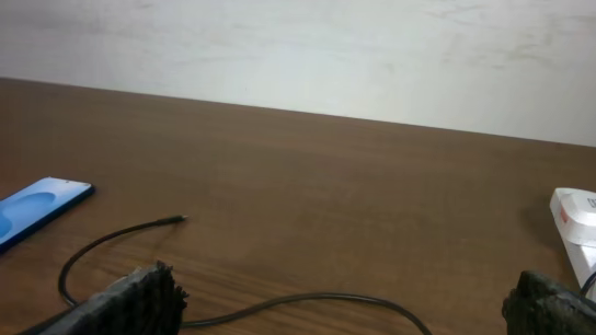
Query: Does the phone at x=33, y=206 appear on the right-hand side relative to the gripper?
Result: nope
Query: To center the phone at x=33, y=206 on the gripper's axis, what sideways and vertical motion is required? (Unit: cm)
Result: 34.4 to the left, 14.0 down
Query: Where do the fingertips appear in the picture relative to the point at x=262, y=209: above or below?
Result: below
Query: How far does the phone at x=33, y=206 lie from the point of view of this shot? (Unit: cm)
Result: 38.4
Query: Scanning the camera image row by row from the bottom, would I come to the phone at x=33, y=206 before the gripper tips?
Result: nope
